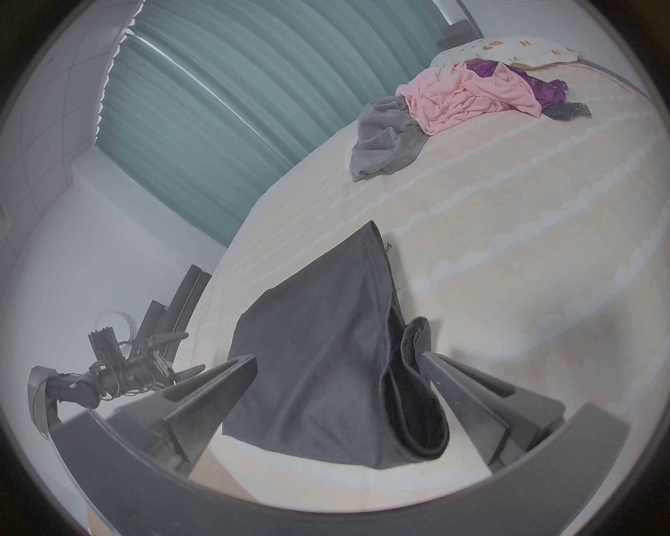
Looking through the camera, pixel x=417, y=292 is about 15.1 cm away.
Pixel x=447, y=351 is at a depth of 11.0 cm.
In the real scene, pixel x=404, y=347 and pixel x=479, y=190 are separated by 18.1 cm, point to point.
